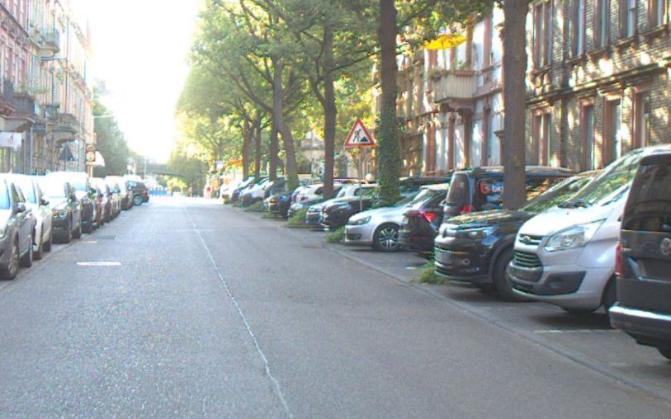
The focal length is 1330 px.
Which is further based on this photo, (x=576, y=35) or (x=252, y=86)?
(x=252, y=86)

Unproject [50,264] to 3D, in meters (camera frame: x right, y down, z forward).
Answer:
(-4.91, 0.91, 22.71)

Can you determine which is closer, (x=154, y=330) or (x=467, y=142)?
(x=154, y=330)

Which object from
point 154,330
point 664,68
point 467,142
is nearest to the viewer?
point 154,330

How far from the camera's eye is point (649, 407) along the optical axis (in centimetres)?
984

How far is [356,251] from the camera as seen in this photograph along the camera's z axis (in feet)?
95.4

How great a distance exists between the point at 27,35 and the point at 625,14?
38184mm

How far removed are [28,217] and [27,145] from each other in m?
48.7

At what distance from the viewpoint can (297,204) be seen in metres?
47.5

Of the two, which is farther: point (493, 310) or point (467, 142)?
point (467, 142)

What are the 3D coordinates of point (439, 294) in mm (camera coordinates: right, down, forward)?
(1437, 1136, 18857)

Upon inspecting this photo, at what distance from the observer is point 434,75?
56293mm

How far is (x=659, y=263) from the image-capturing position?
37.6 feet

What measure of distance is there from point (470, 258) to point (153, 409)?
973 cm

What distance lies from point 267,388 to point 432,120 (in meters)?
53.9

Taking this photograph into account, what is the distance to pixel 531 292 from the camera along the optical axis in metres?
15.4

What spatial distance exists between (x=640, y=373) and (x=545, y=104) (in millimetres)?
33108

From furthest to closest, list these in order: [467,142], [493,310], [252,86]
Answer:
[252,86], [467,142], [493,310]

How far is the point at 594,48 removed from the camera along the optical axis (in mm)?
39813

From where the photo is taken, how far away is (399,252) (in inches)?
1152

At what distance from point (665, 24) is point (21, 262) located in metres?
19.8

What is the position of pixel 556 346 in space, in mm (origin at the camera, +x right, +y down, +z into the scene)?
(2151, 1281, 13381)

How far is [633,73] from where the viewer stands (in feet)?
118
